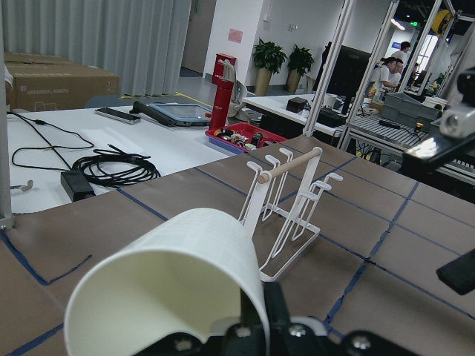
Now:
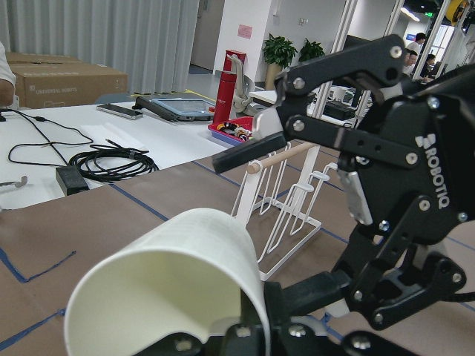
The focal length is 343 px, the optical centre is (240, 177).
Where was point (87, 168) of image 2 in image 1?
[90, 173]
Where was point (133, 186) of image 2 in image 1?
[139, 192]
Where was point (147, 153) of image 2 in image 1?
[148, 159]
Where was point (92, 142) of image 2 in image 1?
[93, 147]
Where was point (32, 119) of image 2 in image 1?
[32, 122]
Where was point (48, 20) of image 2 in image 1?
[39, 20]
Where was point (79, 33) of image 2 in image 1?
[70, 33]
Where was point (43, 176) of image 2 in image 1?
[47, 180]
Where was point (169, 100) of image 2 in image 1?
[166, 105]
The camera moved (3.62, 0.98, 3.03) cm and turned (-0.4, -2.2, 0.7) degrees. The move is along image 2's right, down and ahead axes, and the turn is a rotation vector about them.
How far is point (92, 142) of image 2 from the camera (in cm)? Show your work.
Match in image 1: (93, 147)
Lens distortion: small
Without the rotation = (93, 147) rotated by (0.4, 2.2, -0.7) degrees = (108, 147)
Parallax in x = 108 - 92 = 16 px
Pixels from centre = 108 - 240 = -132 px
Depth = (focal length * move right - pixels from centre * move ahead) / parallax = (343 * 3.62 - (-132) * 3.03) / 16 = (1241.66 - (-399.96)) / 16 = 1641.62 / 16 = 102.6 cm
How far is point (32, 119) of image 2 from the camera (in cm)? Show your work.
Match in image 1: (32, 122)
Lens distortion: small
Without the rotation = (32, 122) rotated by (0.4, 2.2, -0.7) degrees = (49, 123)
Parallax in x = 49 - 32 = 17 px
Pixels from centre = 49 - 240 = -191 px
Depth = (focal length * move right - pixels from centre * move ahead) / parallax = (343 * 3.62 - (-191) * 3.03) / 17 = (1241.66 - (-578.73)) / 17 = 1820.39 / 17 = 107.1 cm
